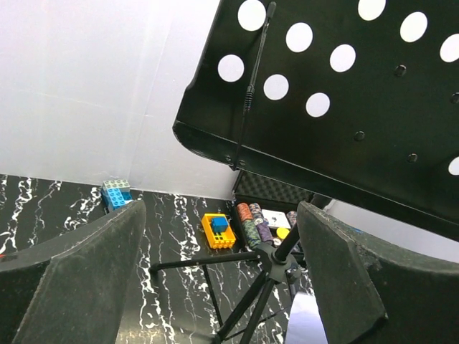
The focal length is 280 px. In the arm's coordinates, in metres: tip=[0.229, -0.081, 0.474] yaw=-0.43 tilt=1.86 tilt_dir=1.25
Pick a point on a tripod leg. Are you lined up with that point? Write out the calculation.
Tripod leg: pixel (262, 302)
Going straight down, the gripper lands: below the picture
Offset right in the picture ≈ 0.156 m
Offset up in the picture ≈ 0.125 m
Picture right, in the arm's axes = (cos(yaw), sin(yaw)) = (cos(-0.43), sin(-0.43)) = (0.909, -0.417)
Picture up, in the arm's axes = (-sin(yaw), cos(yaw)) = (0.417, 0.909)
Move = offset right · picture right + offset up · picture up = 0.156 · (0.909, -0.417) + 0.125 · (0.417, 0.909) = (0.194, 0.049) m
Goal = tip + move = (0.229, -0.081) + (0.194, 0.049) = (0.423, -0.032) m
Distance to move = √(0.194² + 0.049²) = 0.200 m
Lined up (within 0.02 m)? 0.200 ≥ 0.02, so no
